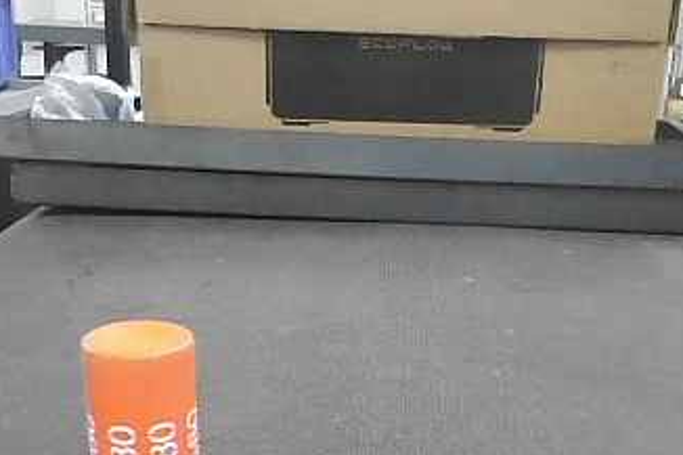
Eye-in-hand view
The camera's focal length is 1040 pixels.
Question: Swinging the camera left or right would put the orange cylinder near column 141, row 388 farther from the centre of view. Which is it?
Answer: Right

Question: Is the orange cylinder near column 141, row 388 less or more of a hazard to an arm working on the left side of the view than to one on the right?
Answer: More

